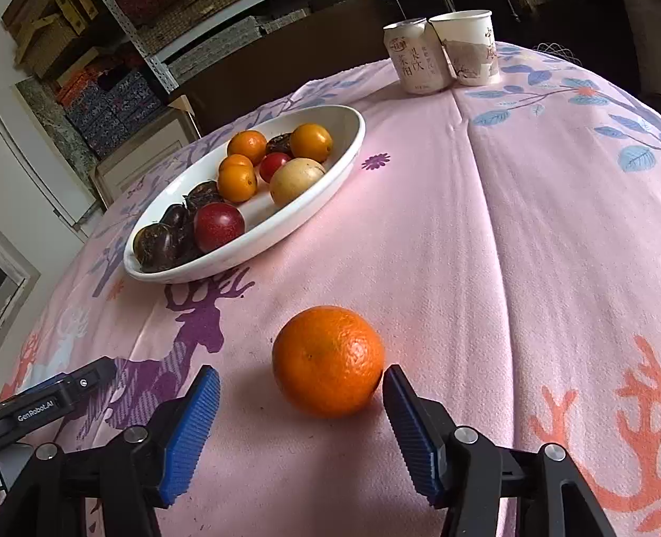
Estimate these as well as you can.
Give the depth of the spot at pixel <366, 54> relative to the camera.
37.3 inches

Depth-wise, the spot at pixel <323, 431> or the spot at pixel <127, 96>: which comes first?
the spot at pixel <323, 431>

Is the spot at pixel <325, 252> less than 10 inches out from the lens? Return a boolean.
true

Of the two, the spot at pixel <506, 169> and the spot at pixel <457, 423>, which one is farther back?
the spot at pixel <506, 169>

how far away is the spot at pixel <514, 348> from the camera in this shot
4.5 inches

